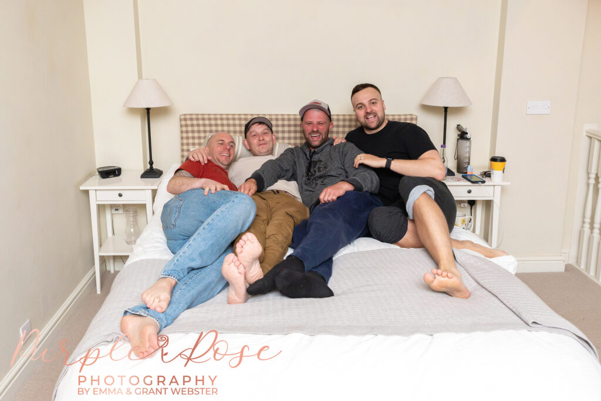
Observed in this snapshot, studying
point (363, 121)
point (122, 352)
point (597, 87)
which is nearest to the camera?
point (122, 352)

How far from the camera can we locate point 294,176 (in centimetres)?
275

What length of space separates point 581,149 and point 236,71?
7.72 ft

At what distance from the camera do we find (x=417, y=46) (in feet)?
10.7

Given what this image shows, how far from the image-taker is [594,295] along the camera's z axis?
3010 mm

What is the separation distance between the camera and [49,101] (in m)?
2.54

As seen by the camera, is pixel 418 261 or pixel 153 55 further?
pixel 153 55

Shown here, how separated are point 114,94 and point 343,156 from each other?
153 centimetres

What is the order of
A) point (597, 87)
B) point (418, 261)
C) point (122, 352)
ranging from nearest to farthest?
1. point (122, 352)
2. point (418, 261)
3. point (597, 87)

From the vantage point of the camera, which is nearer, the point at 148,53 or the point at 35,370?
the point at 35,370

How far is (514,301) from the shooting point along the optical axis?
162 cm

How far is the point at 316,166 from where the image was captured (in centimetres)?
270

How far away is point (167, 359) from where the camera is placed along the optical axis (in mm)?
1344

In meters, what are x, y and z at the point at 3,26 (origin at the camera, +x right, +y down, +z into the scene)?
(-1.25, -0.73, 2.09)

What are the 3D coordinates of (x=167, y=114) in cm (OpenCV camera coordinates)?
(-88, -57, 328)

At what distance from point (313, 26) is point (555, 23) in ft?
4.97

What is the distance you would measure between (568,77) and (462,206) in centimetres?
104

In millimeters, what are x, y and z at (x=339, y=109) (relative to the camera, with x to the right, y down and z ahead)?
(260, -604, 3312)

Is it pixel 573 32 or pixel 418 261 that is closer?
pixel 418 261

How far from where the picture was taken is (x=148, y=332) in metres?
1.38

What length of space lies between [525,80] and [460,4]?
64 centimetres

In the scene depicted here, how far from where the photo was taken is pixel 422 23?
10.6 ft

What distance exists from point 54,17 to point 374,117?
177 cm
